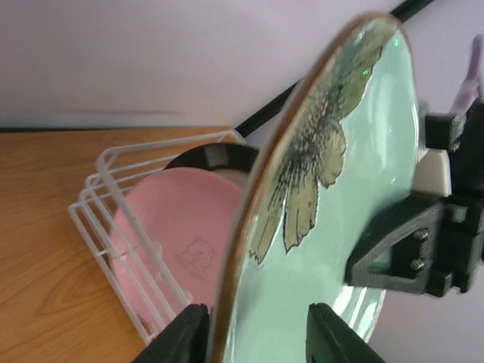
Is the dish rack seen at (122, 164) beyond where the jaws end up after a 60 cm advance along their pointing direction?
A) Yes
B) No

B

Sideways adjustment for the pink plate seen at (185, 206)?
A) right 7.4 cm
B) left 7.4 cm

B

I need to center on the dish rack. Shift left or right?
A) left
B) right

A

How far does the arm still need to advance before the fingertips are even with the pink plate?
A) 40.1 cm
B) 24.2 cm

B

